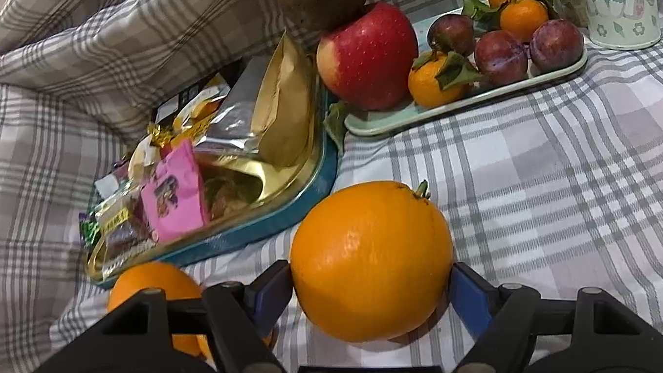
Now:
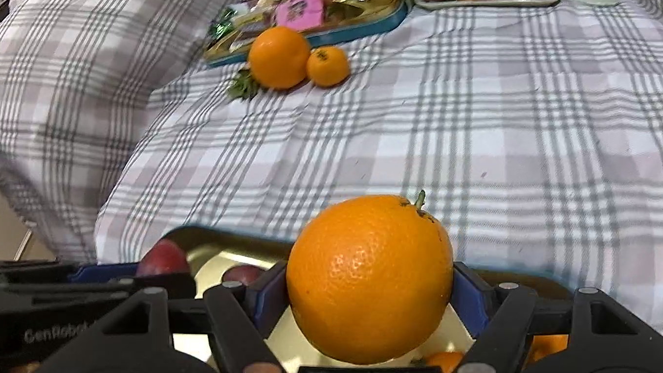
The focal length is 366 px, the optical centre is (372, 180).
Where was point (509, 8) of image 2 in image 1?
[512, 99]
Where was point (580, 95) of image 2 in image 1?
out of view
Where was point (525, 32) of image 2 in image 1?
[571, 159]
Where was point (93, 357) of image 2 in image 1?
on the gripper
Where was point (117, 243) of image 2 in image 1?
out of view
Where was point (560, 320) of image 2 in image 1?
on the gripper
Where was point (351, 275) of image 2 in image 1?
moved
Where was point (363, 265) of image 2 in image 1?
moved
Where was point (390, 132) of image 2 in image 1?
out of view
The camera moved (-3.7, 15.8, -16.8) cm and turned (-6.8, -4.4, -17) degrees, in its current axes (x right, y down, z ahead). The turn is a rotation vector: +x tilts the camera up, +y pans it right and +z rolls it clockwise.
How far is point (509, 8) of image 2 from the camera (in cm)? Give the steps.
Match in image 1: (512, 99)
Lens distortion: too large to triangulate
Depth by eye ~ 38.0 cm
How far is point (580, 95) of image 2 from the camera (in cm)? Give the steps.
Match in image 1: out of view, so can't triangulate
Depth by eye ~ 26.0 cm
